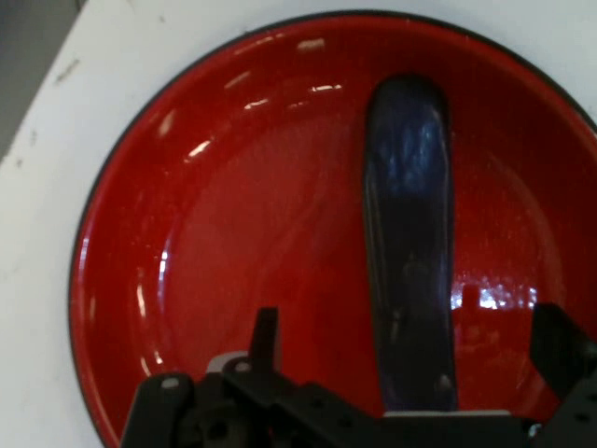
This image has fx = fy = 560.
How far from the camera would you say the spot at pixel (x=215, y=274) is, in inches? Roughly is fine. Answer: 11
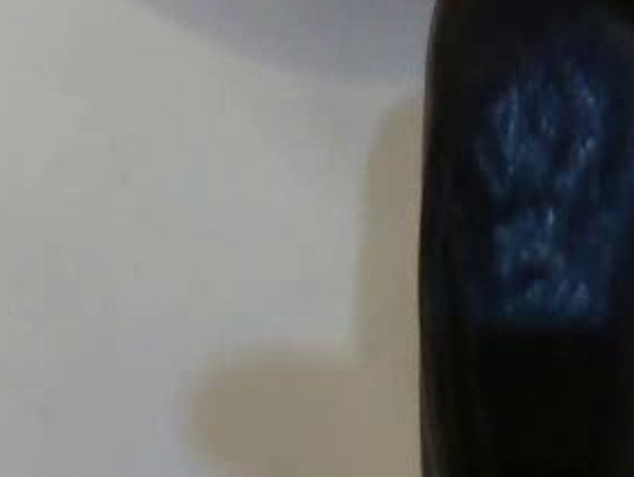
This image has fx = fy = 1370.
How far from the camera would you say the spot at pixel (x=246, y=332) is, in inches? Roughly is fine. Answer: 13
